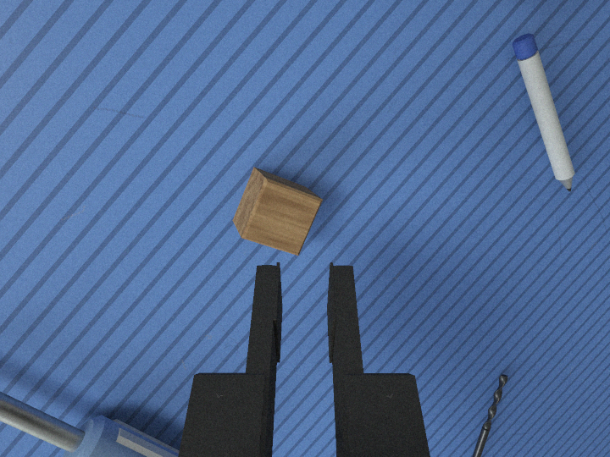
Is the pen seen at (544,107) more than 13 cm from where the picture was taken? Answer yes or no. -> Yes
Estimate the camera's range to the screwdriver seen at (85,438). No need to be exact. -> About 17 cm.
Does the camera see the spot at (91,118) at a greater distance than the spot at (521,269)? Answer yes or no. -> No
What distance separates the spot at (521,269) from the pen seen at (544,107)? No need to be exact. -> Approximately 9 cm.
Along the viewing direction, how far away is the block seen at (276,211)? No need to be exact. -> Around 16 cm.
